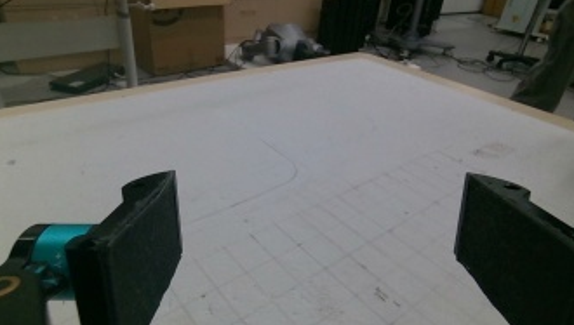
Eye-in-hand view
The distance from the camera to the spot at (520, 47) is 11.3 ft.
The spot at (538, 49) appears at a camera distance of 11.9 ft.
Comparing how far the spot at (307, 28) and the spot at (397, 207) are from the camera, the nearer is the spot at (397, 207).
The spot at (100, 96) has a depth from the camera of 1.4 ft.
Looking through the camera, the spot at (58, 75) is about 7.2 ft away.
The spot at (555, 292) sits 0.2 ft from the camera.
